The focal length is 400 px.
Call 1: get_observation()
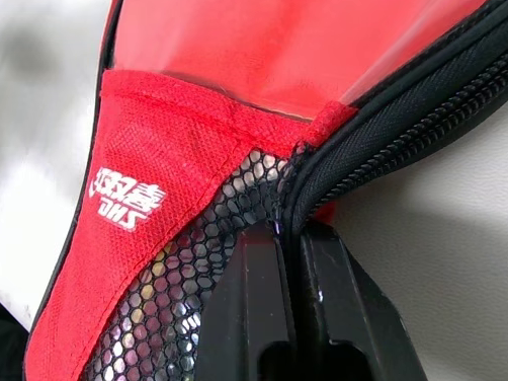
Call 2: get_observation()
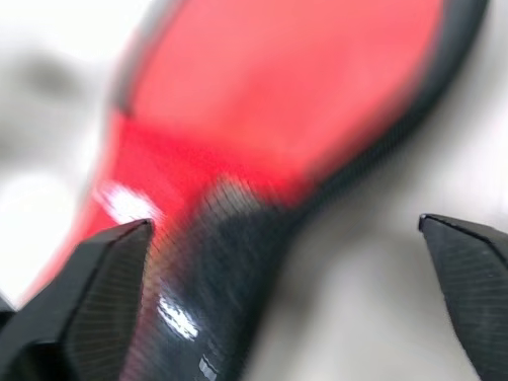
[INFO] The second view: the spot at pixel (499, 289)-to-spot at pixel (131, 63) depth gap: 18.9 centimeters
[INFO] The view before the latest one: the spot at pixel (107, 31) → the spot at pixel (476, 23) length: 19.4 centimeters
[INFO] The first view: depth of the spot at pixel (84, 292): 11.8 centimeters
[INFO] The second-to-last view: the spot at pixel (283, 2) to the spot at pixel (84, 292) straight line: 10.5 centimeters
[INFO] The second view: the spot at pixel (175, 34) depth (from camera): 23.0 centimeters
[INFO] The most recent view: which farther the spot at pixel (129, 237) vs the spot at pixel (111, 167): the spot at pixel (111, 167)
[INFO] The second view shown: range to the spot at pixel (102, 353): 6.8 centimeters
